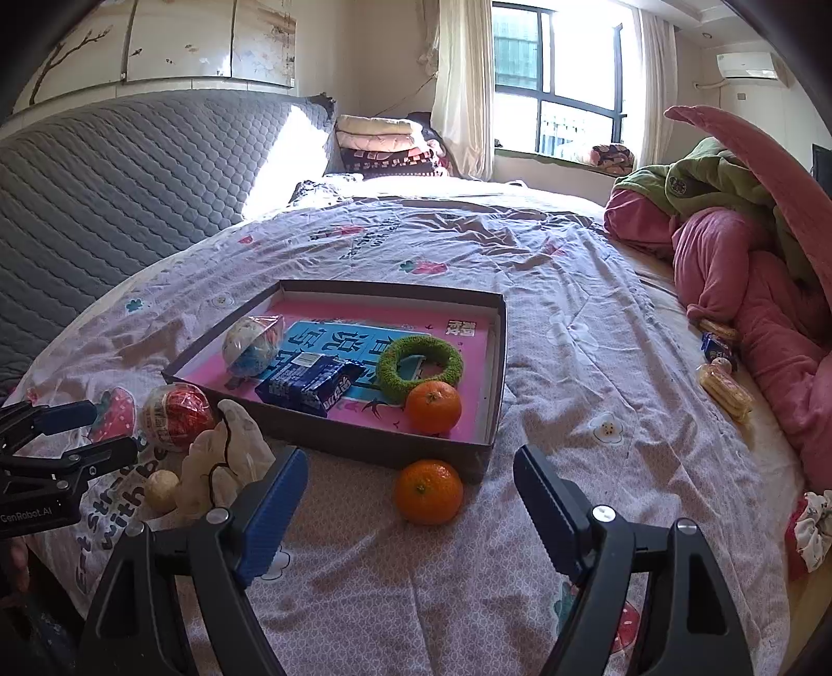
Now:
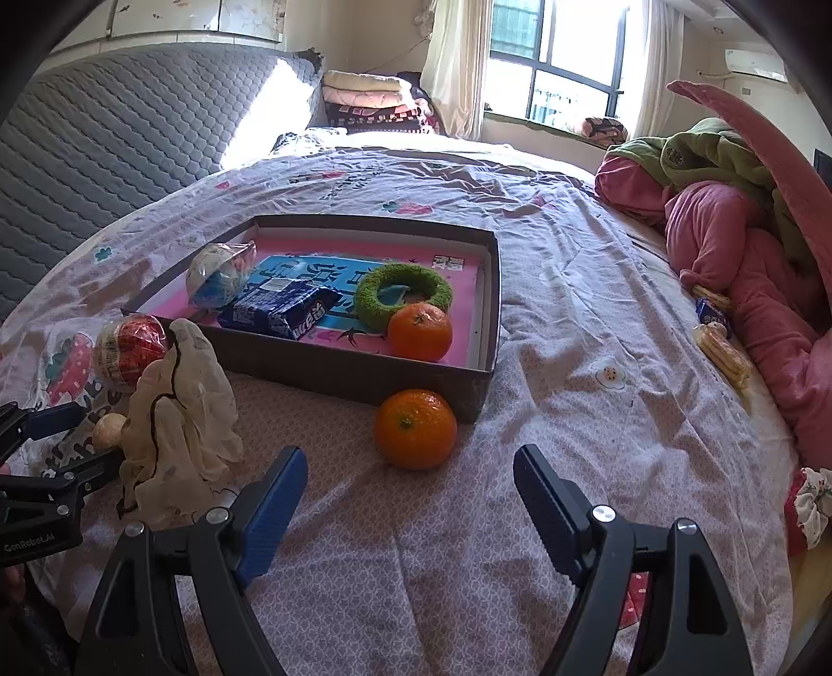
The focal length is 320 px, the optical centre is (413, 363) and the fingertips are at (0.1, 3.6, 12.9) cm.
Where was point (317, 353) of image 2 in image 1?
[346, 428]
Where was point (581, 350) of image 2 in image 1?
[581, 409]
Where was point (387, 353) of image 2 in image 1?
[405, 428]
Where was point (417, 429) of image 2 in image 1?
[429, 494]
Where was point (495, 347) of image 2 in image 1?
[499, 417]
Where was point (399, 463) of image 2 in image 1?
[415, 519]
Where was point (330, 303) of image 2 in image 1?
[355, 376]
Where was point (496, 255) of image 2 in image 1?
[505, 319]
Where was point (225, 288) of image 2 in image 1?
[259, 360]
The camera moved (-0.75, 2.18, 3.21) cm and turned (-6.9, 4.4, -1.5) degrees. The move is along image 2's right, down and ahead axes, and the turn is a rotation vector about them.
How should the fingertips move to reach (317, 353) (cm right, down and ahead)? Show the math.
Match in image 1: (346, 428)
Lens distortion: too large to triangulate
Depth ≈ 16.2 cm
Right of the camera = (x − centre x) × depth ÷ focal length = (317 − 413) × 16.2 ÷ 320 = -4.9 cm
Down from the camera = (y − centre y) × depth ÷ focal length = (353 − 363) × 16.2 ÷ 320 = -0.5 cm
From the fingertips = (right, down, depth) − fingertips = (-4.9, -0.5, 16.2) − (0.1, 3.6, 12.9) = (-5.0, -4.1, 3.3) cm
Would closing now pinch that exact spot? no
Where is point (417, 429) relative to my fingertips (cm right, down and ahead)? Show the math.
Match in image 1: (429, 494)
Lens distortion: too large to triangulate
Depth ≈ 13.9 cm
Right of the camera = (x − centre x) × depth ÷ focal length = (417 − 413) × 13.9 ÷ 320 = 0.2 cm
Down from the camera = (y − centre y) × depth ÷ focal length = (429 − 363) × 13.9 ÷ 320 = 2.9 cm
From the fingertips = (right, down, depth) − fingertips = (0.2, 2.9, 13.9) − (0.1, 3.6, 12.9) = (0.1, -0.7, 1.0) cm
Would closing now pinch that exact spot? maybe
